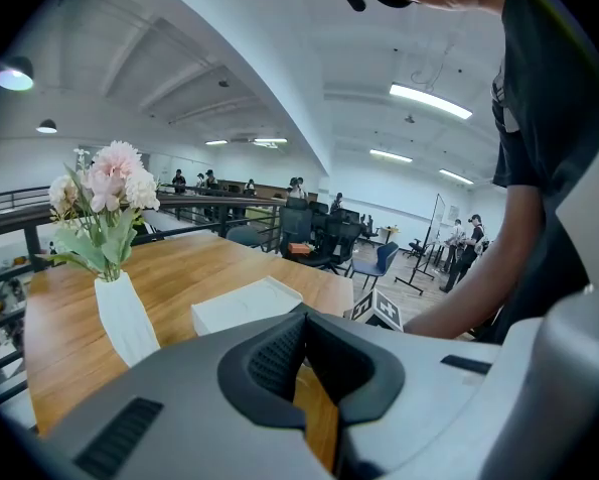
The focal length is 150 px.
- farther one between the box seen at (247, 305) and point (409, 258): Point (409, 258)
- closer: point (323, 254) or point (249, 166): Point (323, 254)
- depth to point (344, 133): 4.3 meters
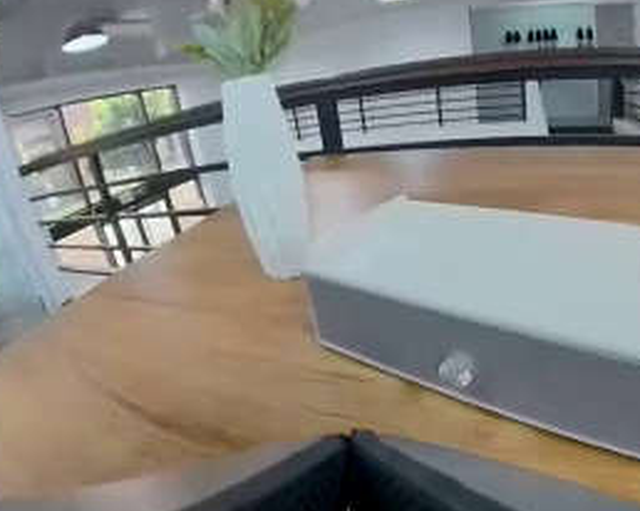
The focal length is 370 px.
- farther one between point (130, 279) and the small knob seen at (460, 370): Point (130, 279)
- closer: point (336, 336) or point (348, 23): Point (336, 336)
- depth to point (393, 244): 0.3 meters
